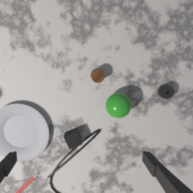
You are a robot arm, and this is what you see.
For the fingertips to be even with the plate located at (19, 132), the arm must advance 0.31 m.
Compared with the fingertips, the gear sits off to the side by 0.19 m right.
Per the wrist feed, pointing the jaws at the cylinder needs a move up.
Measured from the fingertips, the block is 0.30 m away.
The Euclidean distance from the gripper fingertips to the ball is 0.27 m.
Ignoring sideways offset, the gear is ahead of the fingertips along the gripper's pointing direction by 0.29 m.
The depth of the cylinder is 0.43 m.
